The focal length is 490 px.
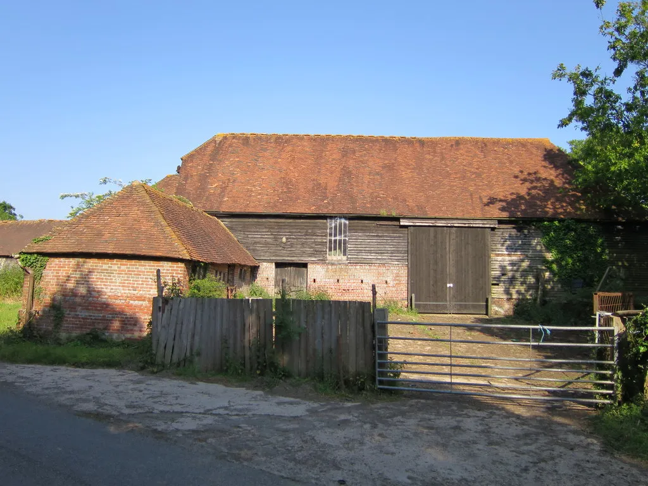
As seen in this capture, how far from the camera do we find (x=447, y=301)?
21109 mm

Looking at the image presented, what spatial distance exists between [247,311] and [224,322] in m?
0.51

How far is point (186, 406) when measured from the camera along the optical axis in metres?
7.39

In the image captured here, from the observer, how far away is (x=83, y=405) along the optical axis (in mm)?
7289

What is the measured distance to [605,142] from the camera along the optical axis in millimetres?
18438

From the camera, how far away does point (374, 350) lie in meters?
8.45

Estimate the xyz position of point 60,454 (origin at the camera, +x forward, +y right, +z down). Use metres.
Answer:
(5.27, -2.82, 2.26)

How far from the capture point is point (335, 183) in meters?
23.2

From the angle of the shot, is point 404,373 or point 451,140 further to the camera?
point 451,140

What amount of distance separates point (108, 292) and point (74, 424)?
654 cm

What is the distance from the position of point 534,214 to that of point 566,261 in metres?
2.37

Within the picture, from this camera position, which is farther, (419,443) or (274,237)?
(274,237)

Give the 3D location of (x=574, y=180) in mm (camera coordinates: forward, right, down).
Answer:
(20438, 10391, -2608)

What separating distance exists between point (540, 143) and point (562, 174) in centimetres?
348

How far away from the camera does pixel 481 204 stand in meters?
21.9

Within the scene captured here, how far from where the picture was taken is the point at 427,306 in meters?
21.1

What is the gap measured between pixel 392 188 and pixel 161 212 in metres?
12.0

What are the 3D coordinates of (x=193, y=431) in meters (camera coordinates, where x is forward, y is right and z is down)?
(6.25, -1.65, 2.39)

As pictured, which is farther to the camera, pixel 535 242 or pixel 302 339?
pixel 535 242

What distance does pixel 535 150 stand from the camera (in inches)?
1008

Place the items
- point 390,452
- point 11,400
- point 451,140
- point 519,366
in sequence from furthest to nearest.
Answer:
point 451,140, point 519,366, point 11,400, point 390,452

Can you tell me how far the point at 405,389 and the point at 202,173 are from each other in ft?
61.1

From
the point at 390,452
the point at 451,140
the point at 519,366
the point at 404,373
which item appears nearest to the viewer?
the point at 390,452
